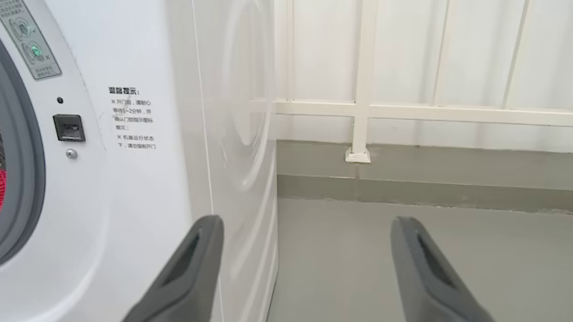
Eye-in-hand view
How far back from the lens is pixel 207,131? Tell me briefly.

Somewhere near 0.367 meters.

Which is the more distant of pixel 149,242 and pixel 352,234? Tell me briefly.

Pixel 352,234 sits farther back.

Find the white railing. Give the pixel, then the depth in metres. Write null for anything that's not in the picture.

520,116, 1.113 meters

